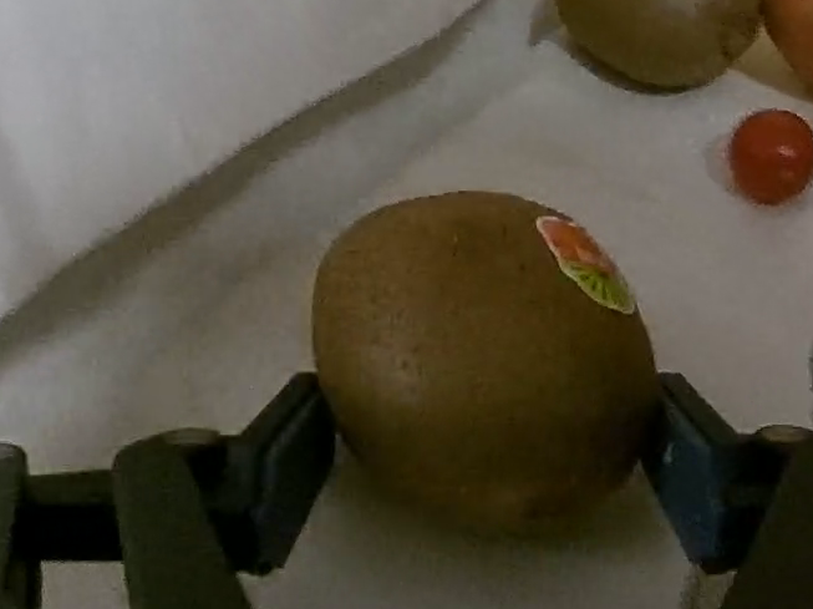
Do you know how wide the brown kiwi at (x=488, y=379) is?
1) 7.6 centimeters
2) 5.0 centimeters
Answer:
2
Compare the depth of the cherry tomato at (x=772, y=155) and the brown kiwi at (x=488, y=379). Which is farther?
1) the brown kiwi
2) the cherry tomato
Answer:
2
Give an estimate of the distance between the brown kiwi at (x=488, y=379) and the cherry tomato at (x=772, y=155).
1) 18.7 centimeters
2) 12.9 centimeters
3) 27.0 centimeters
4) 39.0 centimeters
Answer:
2
